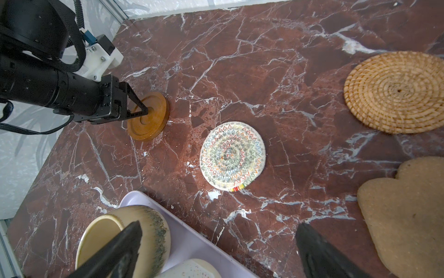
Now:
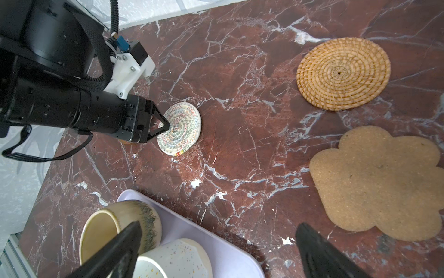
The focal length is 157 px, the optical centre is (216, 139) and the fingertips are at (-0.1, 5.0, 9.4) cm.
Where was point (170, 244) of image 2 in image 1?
[184, 267]
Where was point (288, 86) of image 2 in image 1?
[333, 98]
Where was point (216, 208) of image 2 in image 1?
[237, 228]
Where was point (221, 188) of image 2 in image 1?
[244, 204]
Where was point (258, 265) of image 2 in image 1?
out of view
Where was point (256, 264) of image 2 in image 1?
out of view
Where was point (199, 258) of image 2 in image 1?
out of view
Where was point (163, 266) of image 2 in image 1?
out of view
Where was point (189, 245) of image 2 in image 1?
[207, 271]
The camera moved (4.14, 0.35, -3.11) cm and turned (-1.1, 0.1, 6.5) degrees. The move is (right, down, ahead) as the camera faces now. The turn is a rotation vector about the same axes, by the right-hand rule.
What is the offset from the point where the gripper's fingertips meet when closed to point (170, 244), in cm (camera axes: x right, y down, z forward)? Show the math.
Same point in image 1: (184, 267)
Lens distortion: small
With the camera's turn undone = (184, 267) rotated by (1.1, -0.1, -6.5) degrees = (199, 265)
Shift in x = 199 − 170 = 29 px
Pixels from centre = 199 − 216 = -17 px
Depth = (focal length × move right − pixels from centre × move ahead) ÷ shift = (157 × 4.14 − (-17) × (-3.11)) ÷ 29 = (649.98 − 52.87) ÷ 29 = 597.11 ÷ 29 = 20.6 cm
Right of the camera ≈ -6.0 cm
Down from the camera ≈ 12.8 cm
Offset = (right, down, depth) − fingertips = (-6.0, 12.8, 20.6) − (-0.1, 5.0, 9.4) = (-5.9, 7.8, 11.2) cm
Would closing now pinch that exact spot? no
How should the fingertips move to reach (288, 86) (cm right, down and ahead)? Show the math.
Same point in image 1: (333, 98)
Lens distortion: small
With the camera's turn undone = (333, 98) rotated by (1.1, -0.1, -6.5) degrees = (328, 82)
Shift in x = 328 − 288 = 40 px
Pixels from centre = 328 − 216 = 112 px
Depth = (focal length × move right − pixels from centre × move ahead) ÷ shift = (157 × 4.14 − 112 × (-3.11)) ÷ 40 = (649.98 − (-348.32)) ÷ 40 = 998.3 ÷ 40 = 25.0 cm
Right of the camera ≈ 11.6 cm
Down from the camera ≈ -8.0 cm
Offset = (right, down, depth) − fingertips = (11.6, -8.0, 25.0) − (-0.1, 5.0, 9.4) = (11.7, -13.0, 15.6) cm
Would closing now pinch that exact spot? no
